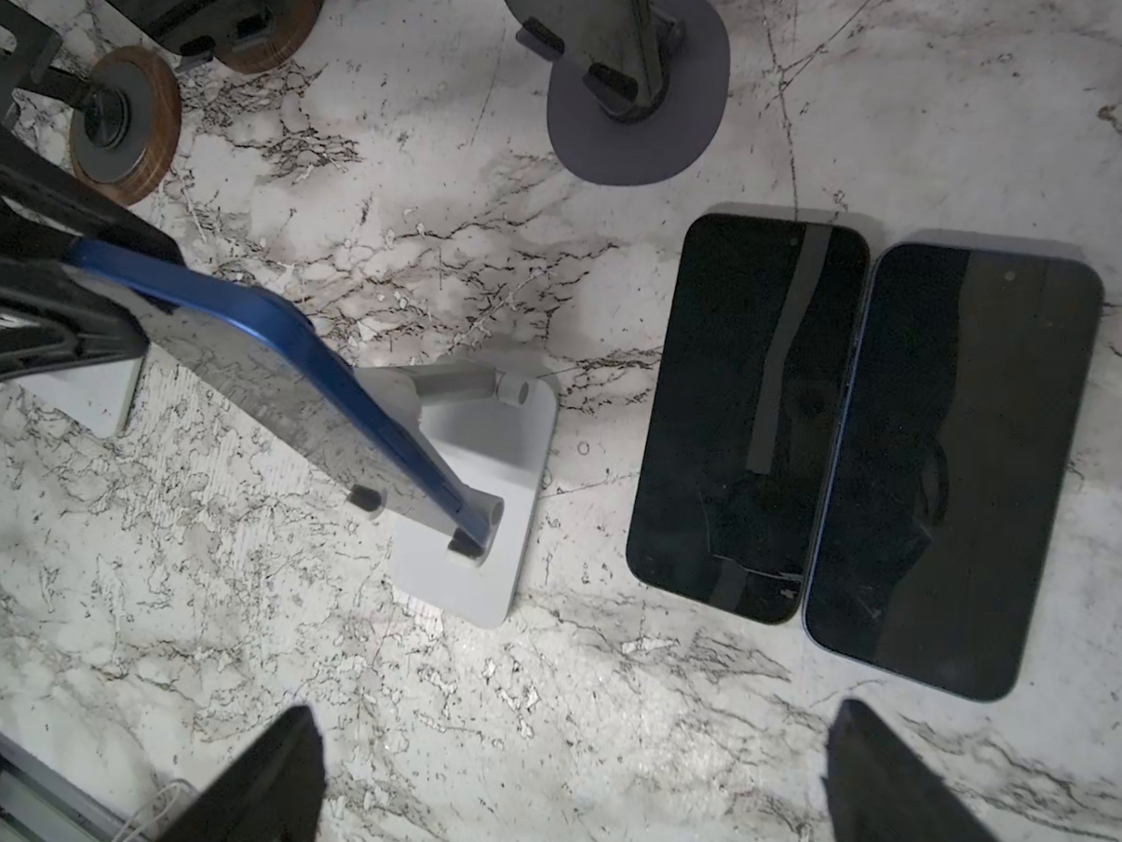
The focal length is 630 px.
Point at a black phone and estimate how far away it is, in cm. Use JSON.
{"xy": [972, 354], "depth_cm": 22.0}
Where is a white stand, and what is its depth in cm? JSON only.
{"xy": [488, 436], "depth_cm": 28.6}
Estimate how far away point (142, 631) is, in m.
0.37
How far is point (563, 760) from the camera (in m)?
0.28
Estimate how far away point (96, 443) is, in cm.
39.4
